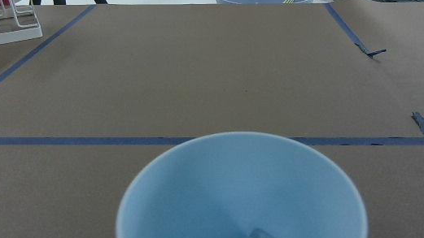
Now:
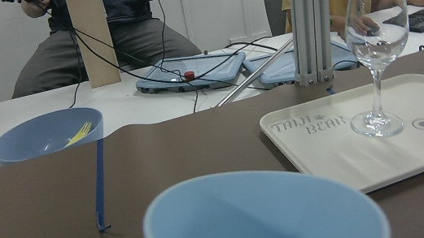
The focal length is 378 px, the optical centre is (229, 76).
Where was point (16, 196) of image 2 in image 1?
[263, 22]
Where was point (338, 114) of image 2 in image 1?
out of view
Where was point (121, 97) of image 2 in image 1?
out of view
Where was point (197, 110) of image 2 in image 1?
hidden
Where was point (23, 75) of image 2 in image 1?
out of view
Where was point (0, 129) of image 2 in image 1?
out of view
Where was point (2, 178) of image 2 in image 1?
[241, 10]
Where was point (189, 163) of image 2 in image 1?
out of view
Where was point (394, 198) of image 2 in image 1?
out of view
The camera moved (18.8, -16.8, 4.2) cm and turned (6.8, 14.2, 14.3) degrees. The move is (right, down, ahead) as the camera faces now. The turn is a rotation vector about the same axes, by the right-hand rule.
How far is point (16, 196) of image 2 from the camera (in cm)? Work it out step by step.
In image 1: (263, 22)
Lens distortion: small
With the camera's turn undone = (263, 22) rotated by (-6.8, -14.2, -14.3) degrees = (161, 72)
Parallax in x = 161 − 16 = 145 px
Pixels from centre = 161 − 229 = -68 px
Depth = (focal length × move right − pixels from centre × move ahead) / parallax = (378 × 18.8 − (-68) × 4.2) / 145 = (7106.4 − (-285.6)) / 145 = 7392 / 145 = 51.0 cm
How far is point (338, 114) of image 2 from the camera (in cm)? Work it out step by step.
In image 1: out of view, so can't triangulate
Depth by eye ≈ 58.3 cm
